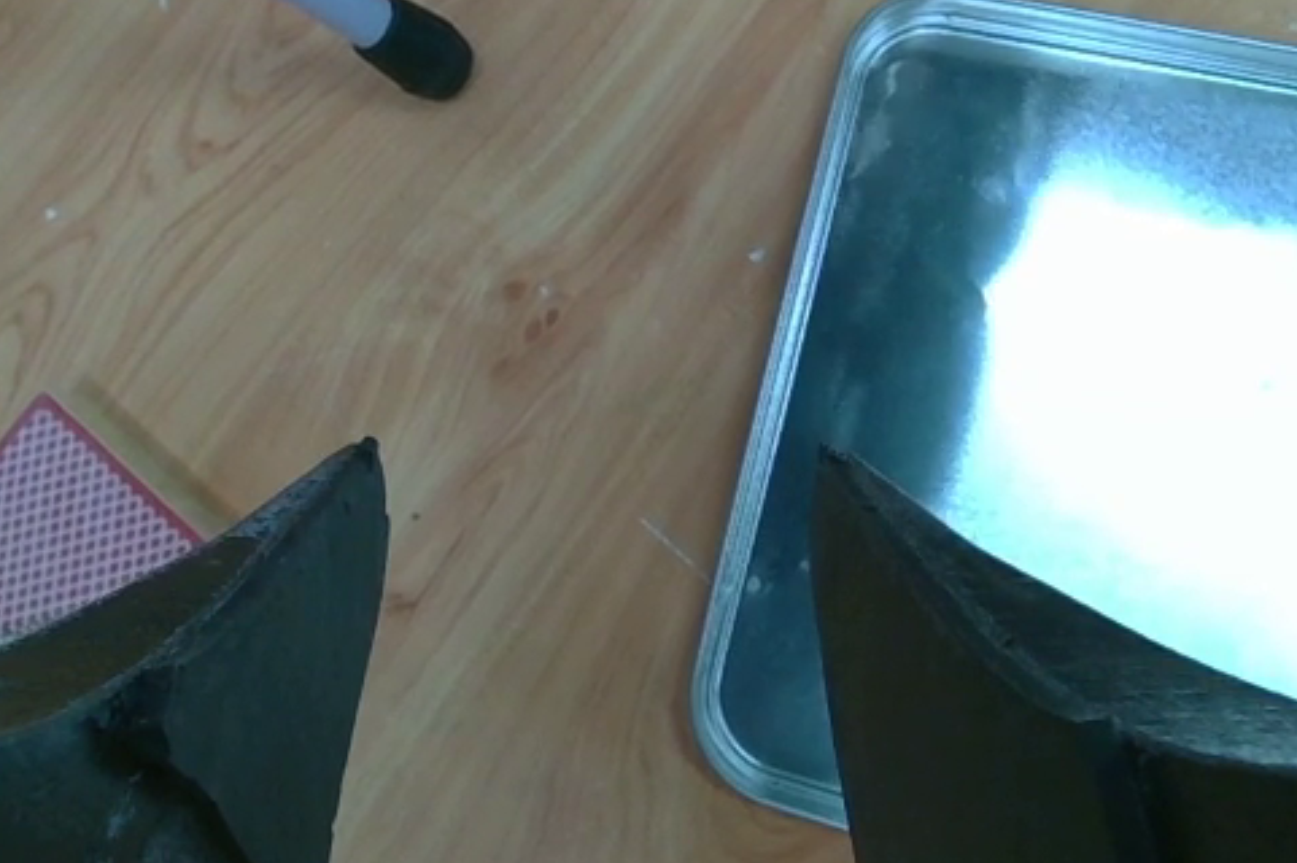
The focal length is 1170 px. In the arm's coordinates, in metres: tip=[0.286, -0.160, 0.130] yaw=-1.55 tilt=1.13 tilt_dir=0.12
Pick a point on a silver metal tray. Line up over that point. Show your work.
Silver metal tray: at (1255, 319)
Where the gripper would land: (694, 533)
Error right in the picture ≈ 0.123 m
Error up in the picture ≈ 0.045 m
Picture right, in the arm's axes = (cos(yaw), sin(yaw)) = (cos(-1.55), sin(-1.55)) = (0.021, -1.000)
Picture up, in the arm's axes = (-sin(yaw), cos(yaw)) = (1.000, 0.021)
Move = error right · picture right + error up · picture up = 0.123 · (0.021, -1.000) + 0.045 · (1.000, 0.021) = (0.048, -0.122) m
Target = tip + move = (0.286, -0.160) + (0.048, -0.122) = (0.334, -0.282) m
Distance to move = √(0.048² + (-0.122)²) = 0.131 m
Lined up before moving (within 0.02 m)? 0.131 ≥ 0.02, so no
